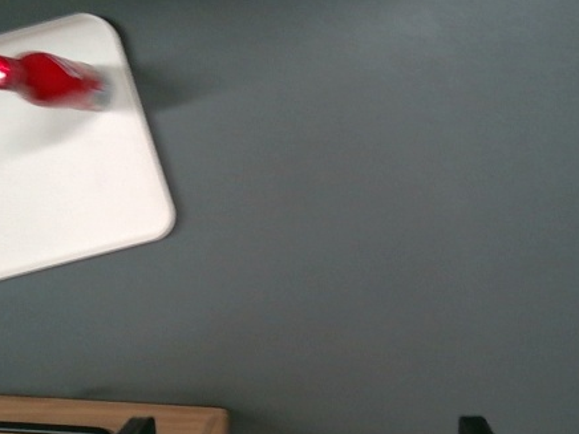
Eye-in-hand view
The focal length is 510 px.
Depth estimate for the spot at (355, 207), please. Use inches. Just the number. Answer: 24.6
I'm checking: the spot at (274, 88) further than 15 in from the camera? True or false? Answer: true
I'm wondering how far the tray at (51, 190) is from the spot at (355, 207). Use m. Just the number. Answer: 0.365
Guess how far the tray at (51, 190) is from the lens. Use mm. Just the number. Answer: 638
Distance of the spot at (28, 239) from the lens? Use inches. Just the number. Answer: 25.5
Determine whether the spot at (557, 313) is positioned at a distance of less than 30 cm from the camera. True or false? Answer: false
